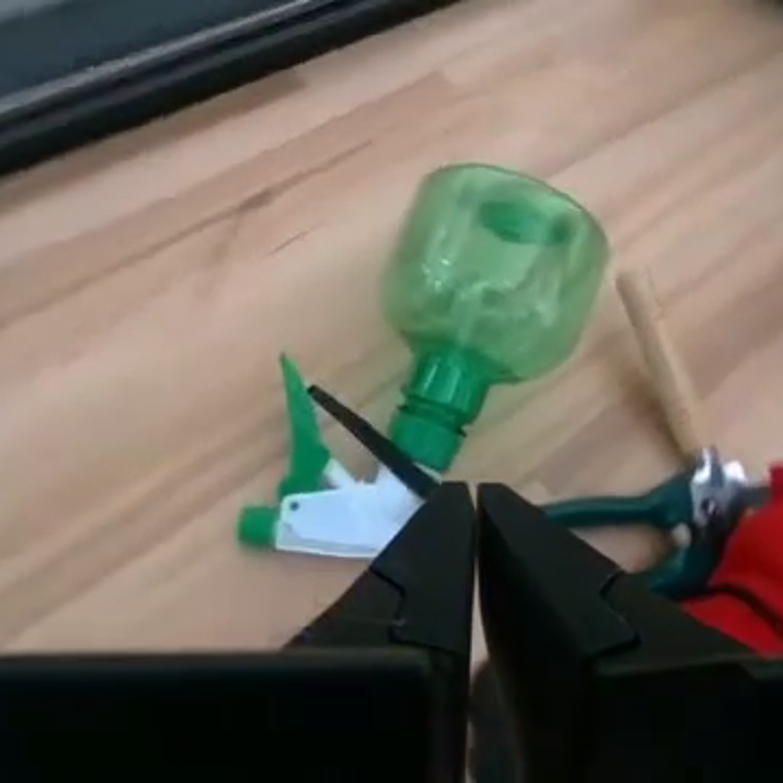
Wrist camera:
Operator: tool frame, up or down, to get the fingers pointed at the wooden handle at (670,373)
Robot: down
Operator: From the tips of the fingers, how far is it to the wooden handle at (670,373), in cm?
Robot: 24.9
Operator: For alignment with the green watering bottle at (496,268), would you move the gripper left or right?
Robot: right
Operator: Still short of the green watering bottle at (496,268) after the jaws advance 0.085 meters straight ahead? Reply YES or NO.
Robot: YES
